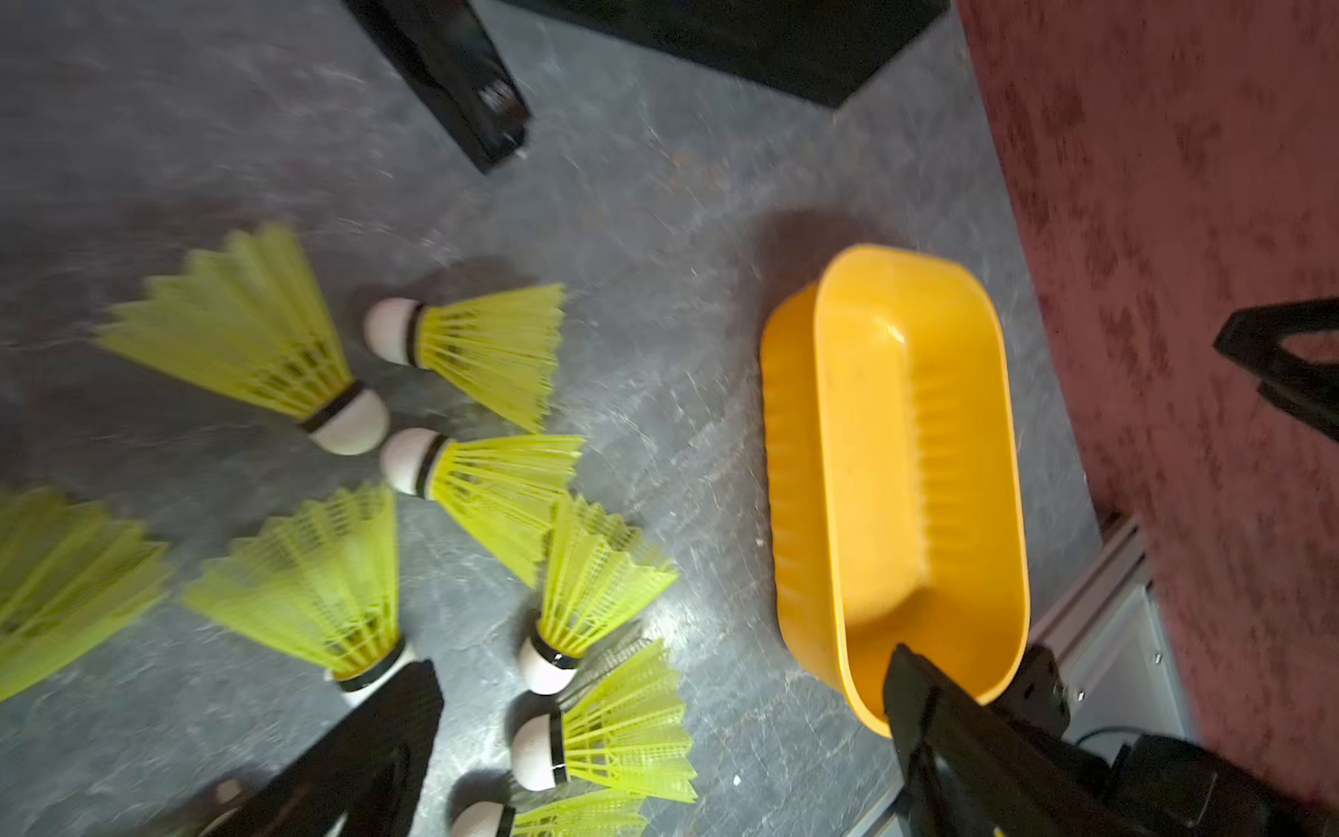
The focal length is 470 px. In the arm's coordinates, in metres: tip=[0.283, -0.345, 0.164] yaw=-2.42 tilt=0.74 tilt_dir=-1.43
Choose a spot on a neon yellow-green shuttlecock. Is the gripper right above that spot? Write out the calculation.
Neon yellow-green shuttlecock: at (485, 341)
Spot straight below the gripper: (526, 565)
Offset right in the image ≈ -0.026 m
Offset up in the image ≈ 0.091 m
Image right, in the arm's axes = (cos(yaw), sin(yaw)) = (cos(-2.42), sin(-2.42)) = (-0.751, -0.661)
Image up, in the arm's axes = (-sin(yaw), cos(yaw)) = (0.661, -0.751)
Move = offset right × image right + offset up × image up = -0.026 × (-0.751, -0.661) + 0.091 × (0.661, -0.751) = (0.080, -0.051) m
Goal = tip + move = (0.283, -0.345) + (0.080, -0.051) = (0.363, -0.396) m
Distance to move = √(0.080² + (-0.051)²) = 0.095 m
Lined up (within 0.02 m)? 0.095 ≥ 0.02, so no
